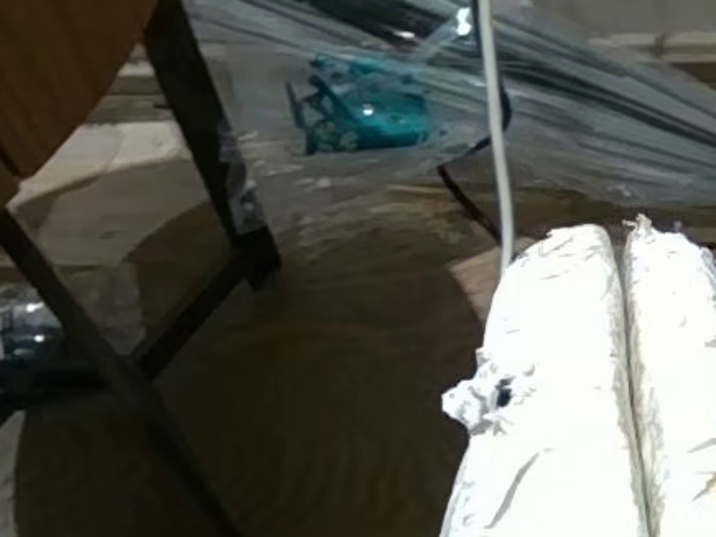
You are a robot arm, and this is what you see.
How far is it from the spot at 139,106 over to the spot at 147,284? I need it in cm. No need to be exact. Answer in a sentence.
I'd say 18 cm.
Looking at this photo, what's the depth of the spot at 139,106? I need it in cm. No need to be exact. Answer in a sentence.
The depth is 97 cm.
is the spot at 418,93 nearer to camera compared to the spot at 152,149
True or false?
True
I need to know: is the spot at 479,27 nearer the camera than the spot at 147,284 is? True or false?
True
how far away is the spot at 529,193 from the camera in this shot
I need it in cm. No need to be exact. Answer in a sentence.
I'd say 86 cm.
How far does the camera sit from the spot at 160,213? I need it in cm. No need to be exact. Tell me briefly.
Depth: 92 cm.
